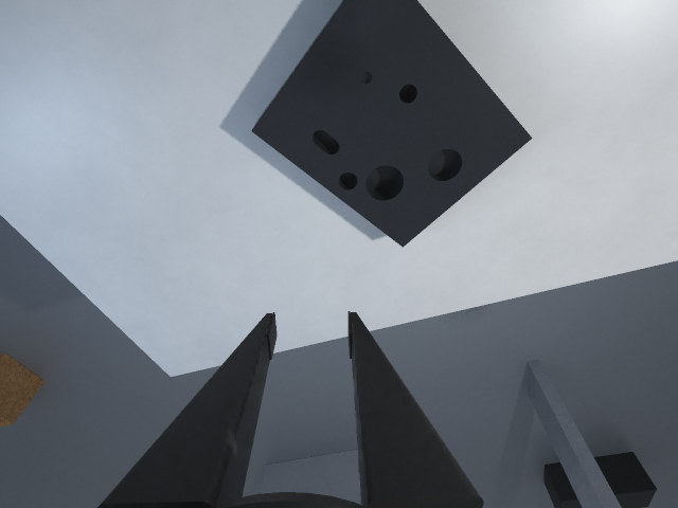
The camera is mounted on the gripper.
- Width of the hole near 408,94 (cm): 1.6
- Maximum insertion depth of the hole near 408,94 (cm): 2.3
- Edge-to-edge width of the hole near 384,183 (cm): 3.9
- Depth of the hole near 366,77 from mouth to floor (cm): 0.4
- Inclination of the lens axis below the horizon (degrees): 53
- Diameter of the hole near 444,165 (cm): 3.4
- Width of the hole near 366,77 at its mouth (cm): 0.9
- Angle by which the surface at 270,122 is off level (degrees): 0
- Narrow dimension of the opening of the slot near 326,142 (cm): 1.5
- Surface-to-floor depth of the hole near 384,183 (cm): 2.3
